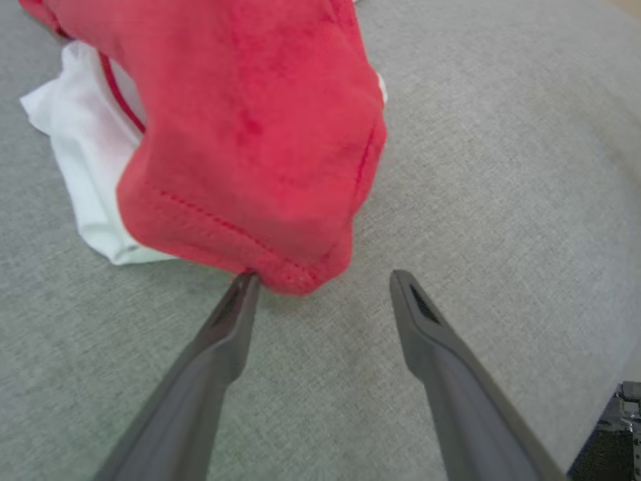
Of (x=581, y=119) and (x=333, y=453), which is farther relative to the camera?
(x=581, y=119)

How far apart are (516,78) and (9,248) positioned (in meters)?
0.291

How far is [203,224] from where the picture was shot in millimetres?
96

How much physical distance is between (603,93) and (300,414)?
0.961ft

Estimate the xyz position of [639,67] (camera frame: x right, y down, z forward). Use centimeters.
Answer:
(27.7, -15.1, 26.7)

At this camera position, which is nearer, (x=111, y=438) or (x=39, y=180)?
(x=111, y=438)

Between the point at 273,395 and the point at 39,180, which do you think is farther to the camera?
the point at 39,180

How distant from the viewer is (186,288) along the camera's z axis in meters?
0.114

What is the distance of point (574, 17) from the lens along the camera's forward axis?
29.9 centimetres

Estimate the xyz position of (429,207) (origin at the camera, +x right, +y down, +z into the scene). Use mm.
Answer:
(49, -15, 147)

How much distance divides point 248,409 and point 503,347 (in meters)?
0.095

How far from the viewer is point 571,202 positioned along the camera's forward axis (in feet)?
0.536

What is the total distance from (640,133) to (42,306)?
33.8 centimetres

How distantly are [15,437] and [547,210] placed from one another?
0.727 ft

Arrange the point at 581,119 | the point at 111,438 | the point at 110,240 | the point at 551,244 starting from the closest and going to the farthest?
1. the point at 111,438
2. the point at 110,240
3. the point at 551,244
4. the point at 581,119

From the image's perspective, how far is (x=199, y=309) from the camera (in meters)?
0.111

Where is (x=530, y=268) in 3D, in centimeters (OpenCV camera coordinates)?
(9.0, 1.2, 14.1)

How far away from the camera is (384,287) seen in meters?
0.125

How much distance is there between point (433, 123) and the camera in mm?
176

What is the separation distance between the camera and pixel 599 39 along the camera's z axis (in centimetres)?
28.1

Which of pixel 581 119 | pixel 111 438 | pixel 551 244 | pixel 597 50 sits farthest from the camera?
pixel 597 50

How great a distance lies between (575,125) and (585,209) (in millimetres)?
70

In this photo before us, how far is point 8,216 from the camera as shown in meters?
0.123
